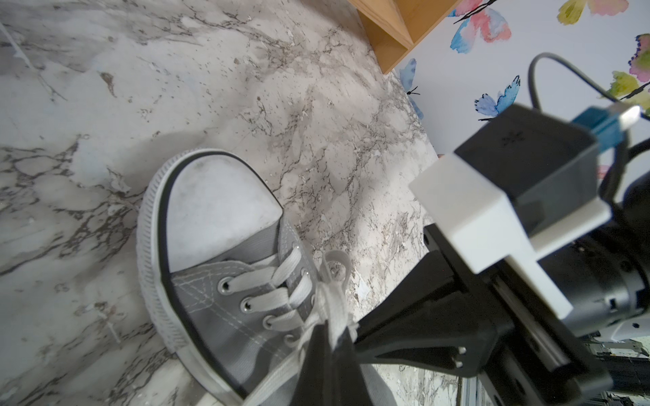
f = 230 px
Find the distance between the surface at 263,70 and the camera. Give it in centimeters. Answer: ~23.5 cm
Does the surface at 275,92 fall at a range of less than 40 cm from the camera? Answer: yep
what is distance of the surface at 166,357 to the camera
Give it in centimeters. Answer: ~12.0 cm
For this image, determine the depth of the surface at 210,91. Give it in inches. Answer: ~7.3 in
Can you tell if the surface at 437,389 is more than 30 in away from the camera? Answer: nope
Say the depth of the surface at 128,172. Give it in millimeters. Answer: ~132 mm
